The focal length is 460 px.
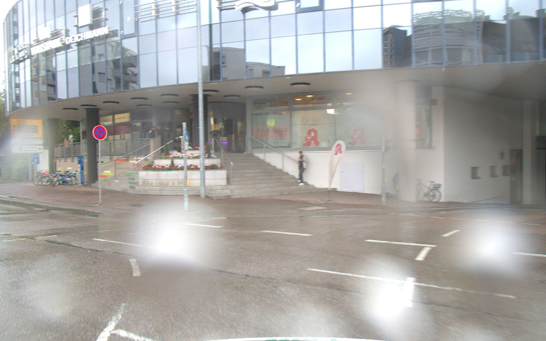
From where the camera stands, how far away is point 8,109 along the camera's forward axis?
126 ft

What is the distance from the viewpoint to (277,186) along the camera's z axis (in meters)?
23.8

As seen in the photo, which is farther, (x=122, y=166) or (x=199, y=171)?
(x=122, y=166)

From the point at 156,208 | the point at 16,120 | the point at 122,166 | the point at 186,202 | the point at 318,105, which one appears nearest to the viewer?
the point at 186,202

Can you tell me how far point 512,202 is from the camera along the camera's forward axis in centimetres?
2973

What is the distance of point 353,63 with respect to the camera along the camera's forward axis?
19027mm

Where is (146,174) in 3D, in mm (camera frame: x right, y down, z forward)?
(-6616, 309, 23195)

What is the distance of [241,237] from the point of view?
1111cm

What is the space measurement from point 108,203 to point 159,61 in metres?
7.08

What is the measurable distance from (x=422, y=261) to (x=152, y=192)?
16.6 meters

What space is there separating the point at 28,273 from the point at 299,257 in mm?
4435

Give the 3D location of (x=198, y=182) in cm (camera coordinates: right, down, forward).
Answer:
(-380, 69, 2222)

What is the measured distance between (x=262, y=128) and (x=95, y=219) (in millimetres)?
12458

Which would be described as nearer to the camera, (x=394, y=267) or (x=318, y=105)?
(x=394, y=267)

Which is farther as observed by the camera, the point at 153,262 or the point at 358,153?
the point at 358,153

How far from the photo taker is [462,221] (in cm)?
1460

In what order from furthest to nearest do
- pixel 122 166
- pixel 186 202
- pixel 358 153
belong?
pixel 122 166 > pixel 358 153 > pixel 186 202

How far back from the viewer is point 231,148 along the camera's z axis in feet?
101

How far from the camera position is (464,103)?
75.8 feet

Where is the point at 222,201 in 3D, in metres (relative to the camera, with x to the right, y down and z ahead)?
(-2.43, 1.43, 20.36)

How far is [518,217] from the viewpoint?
16590 mm

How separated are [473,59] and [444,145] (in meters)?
6.08

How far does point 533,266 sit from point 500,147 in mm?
22977
